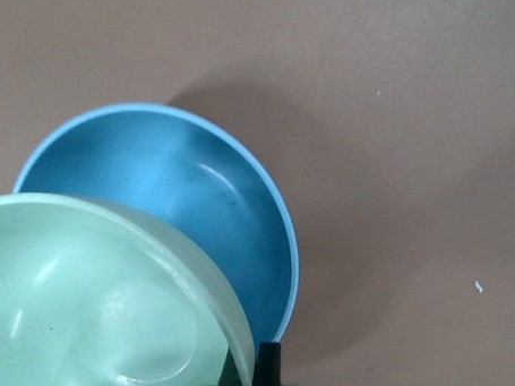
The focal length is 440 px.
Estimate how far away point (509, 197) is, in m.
0.211
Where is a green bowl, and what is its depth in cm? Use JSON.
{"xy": [66, 328], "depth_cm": 19.2}
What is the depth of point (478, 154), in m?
0.210
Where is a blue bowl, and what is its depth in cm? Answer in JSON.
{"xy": [172, 206], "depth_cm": 23.0}
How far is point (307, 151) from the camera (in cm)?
22.3
